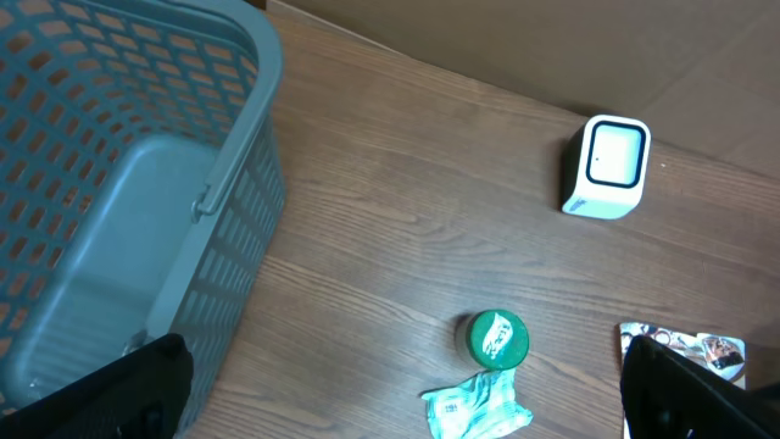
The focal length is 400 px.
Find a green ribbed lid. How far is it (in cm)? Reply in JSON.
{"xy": [496, 334], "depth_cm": 43.5}
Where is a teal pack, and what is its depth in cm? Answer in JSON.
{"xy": [475, 410], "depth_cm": 46.7}
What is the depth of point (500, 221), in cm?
56.5
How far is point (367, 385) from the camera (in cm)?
49.1
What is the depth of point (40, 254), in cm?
45.0
